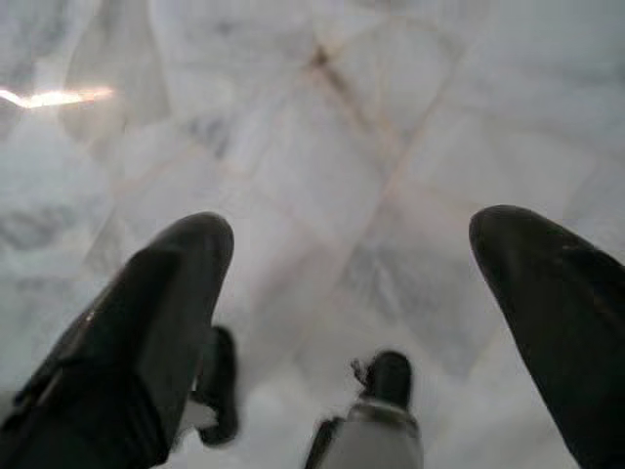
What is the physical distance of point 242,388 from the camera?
25.97 inches

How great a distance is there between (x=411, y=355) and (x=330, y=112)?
427 millimetres

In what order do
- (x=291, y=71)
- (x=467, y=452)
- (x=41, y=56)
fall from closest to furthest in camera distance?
(x=467, y=452)
(x=291, y=71)
(x=41, y=56)

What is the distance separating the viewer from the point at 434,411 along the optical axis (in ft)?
1.982

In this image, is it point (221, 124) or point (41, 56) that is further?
point (41, 56)

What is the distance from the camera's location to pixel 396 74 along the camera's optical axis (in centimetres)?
67.6

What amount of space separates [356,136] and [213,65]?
32.8 cm

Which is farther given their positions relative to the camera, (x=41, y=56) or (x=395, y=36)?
(x=41, y=56)

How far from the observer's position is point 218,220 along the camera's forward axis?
10.1cm

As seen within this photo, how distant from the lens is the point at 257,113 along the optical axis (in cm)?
72.3

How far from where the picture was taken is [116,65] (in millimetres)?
832

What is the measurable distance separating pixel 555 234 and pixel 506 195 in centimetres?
59.9

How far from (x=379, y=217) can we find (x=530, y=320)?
579 mm

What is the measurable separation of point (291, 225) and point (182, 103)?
336mm

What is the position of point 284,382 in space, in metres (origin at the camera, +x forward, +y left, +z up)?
(0.648, 0.045, -0.248)

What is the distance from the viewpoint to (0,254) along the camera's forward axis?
0.832m

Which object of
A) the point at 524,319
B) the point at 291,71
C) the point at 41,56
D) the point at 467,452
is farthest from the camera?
the point at 41,56

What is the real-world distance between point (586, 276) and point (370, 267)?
585 mm

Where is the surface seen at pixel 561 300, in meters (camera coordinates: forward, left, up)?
(0.069, -0.044, -0.012)

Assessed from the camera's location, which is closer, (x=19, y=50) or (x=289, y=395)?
(x=289, y=395)

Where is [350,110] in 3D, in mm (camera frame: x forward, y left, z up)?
(685, -66, 209)

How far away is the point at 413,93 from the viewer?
665 mm

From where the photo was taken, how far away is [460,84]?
65.3cm
